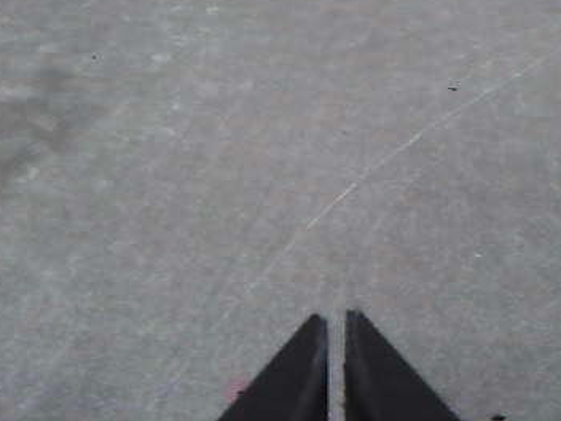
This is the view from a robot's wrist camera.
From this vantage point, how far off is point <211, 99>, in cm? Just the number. 42
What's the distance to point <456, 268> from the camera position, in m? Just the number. 0.31
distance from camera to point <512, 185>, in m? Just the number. 0.36
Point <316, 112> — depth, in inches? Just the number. 16
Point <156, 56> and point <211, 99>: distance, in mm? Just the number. 65
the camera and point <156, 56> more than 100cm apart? no
